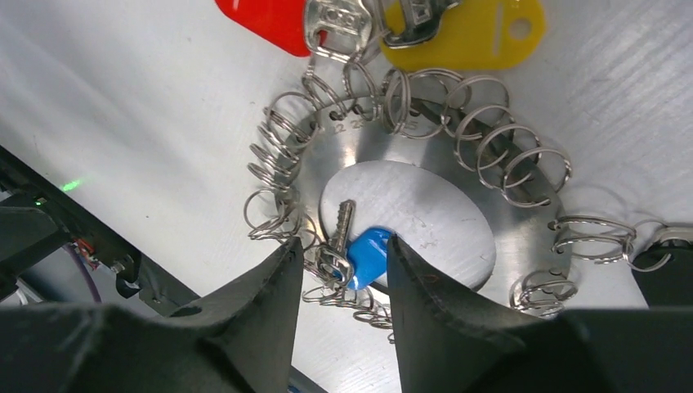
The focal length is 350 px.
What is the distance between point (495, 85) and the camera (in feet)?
0.365

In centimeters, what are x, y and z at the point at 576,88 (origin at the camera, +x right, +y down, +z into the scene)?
(6.7, -3.2, 10.2)

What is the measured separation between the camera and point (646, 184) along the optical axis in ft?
0.357

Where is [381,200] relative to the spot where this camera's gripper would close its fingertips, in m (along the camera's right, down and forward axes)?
(0.017, -0.018, 0.010)

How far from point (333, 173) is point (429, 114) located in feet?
0.178

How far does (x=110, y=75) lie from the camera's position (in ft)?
0.625

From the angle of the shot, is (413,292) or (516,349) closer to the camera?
(516,349)

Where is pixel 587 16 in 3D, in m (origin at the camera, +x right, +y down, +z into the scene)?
(0.063, -0.048, 0.092)

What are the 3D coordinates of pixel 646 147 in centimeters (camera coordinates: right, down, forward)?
(8.8, -1.5, 10.3)

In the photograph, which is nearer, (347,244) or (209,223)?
(347,244)

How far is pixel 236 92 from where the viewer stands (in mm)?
159

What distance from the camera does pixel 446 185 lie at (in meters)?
0.140

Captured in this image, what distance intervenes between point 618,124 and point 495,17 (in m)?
0.048

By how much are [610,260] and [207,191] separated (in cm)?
20.4

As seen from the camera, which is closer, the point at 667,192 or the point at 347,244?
the point at 667,192

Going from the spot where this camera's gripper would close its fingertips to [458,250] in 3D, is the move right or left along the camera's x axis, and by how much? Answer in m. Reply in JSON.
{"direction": "right", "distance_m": 0.051}

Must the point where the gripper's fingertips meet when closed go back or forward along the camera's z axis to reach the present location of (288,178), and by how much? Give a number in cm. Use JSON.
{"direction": "forward", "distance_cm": 2.7}

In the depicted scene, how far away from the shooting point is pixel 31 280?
607 mm

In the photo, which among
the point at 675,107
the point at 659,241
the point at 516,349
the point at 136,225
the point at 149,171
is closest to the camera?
the point at 516,349

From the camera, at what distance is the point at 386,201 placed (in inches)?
6.25

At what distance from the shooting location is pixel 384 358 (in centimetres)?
24.3

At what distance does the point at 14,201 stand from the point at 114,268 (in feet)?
0.334

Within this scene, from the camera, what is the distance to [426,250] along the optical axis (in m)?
0.166

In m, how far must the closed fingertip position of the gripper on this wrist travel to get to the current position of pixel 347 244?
0.038

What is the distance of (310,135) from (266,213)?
0.067m

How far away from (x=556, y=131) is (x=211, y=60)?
13.9cm

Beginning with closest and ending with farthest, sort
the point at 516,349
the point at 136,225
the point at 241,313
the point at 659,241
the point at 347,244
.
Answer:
1. the point at 516,349
2. the point at 241,313
3. the point at 659,241
4. the point at 347,244
5. the point at 136,225
